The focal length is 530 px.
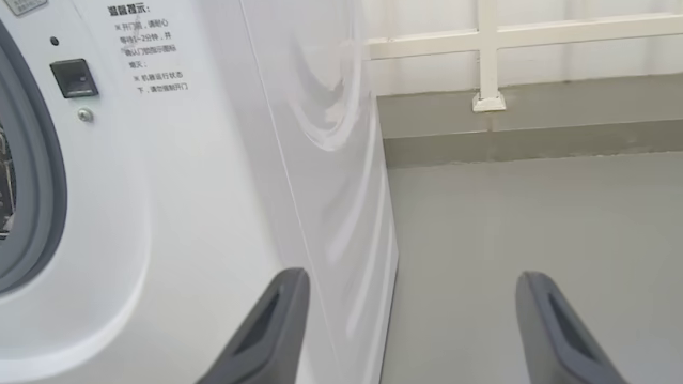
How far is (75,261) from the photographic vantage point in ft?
1.296

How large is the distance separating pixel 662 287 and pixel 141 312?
0.627 meters

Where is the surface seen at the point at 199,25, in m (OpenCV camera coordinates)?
(-0.068, -0.081, 0.265)

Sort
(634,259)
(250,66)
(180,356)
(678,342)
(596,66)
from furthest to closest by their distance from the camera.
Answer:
(596,66), (634,259), (678,342), (180,356), (250,66)

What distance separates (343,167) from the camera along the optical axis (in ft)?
1.637

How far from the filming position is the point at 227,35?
0.935 feet

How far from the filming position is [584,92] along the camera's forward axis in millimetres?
1054

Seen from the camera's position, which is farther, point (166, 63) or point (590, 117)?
point (590, 117)

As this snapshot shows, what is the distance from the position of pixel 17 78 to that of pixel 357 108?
31.5cm

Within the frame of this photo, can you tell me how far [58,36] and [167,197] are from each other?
4.12 inches

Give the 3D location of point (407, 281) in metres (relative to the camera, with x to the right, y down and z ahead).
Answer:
(0.101, 0.133, 0.766)

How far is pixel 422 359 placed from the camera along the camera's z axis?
637 millimetres

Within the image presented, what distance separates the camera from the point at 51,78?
0.317 meters

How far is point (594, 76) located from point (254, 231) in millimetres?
1018

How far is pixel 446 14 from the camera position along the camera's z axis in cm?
99.7

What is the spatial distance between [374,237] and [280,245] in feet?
0.984

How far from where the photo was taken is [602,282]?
680 mm

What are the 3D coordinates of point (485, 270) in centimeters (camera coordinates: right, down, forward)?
(21.5, 11.5, 75.1)

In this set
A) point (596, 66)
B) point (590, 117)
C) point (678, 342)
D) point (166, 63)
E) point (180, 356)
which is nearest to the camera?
point (166, 63)

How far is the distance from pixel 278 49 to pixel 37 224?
204mm

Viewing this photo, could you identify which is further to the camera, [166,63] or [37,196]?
[37,196]

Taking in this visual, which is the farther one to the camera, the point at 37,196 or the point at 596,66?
the point at 596,66

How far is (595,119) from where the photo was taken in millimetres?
949
